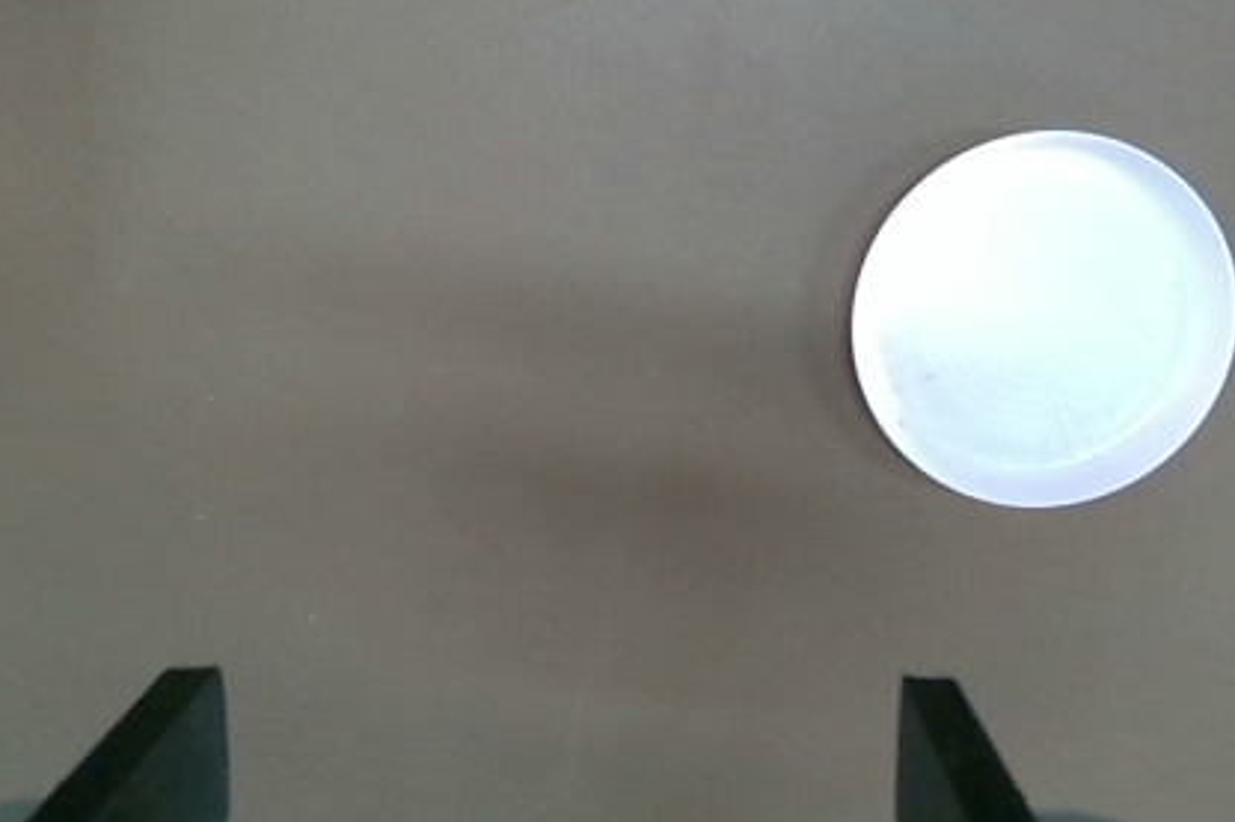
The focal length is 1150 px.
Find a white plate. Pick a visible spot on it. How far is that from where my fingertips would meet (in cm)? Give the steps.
Where the fingertips would meet: at (572, 704), depth ≈ 16.4 cm
White plate: at (1046, 304), depth ≈ 56.5 cm
Ahead = object depth − fingertip depth = 56.5 − 16.4 = 40.1 cm
Right of the fingertips ≈ 20.7 cm
Down from the fingertips ≈ -5.1 cm
Total distance = √(ahead² + right² + down²) = √(40.1² + 20.7² + (-5.1)²) = 45.4 cm
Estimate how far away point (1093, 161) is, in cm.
54.9
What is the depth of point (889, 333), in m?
0.57
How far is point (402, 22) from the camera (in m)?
0.56
